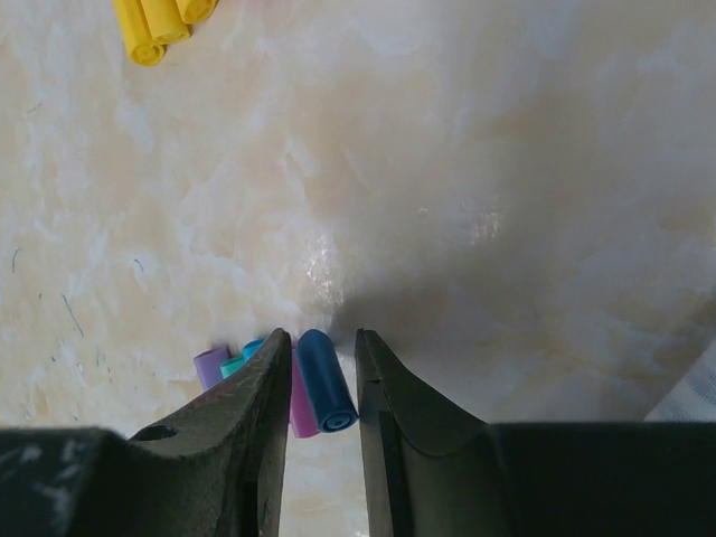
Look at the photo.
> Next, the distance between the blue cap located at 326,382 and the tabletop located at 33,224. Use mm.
191 millimetres
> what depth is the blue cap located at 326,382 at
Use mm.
143 millimetres
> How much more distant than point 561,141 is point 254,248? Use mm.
53 millimetres
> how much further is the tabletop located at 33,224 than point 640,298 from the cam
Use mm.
125 millimetres
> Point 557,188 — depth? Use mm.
118 millimetres
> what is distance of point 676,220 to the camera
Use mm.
107 millimetres
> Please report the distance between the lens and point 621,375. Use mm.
119 millimetres
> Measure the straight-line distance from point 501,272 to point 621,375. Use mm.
37 millimetres
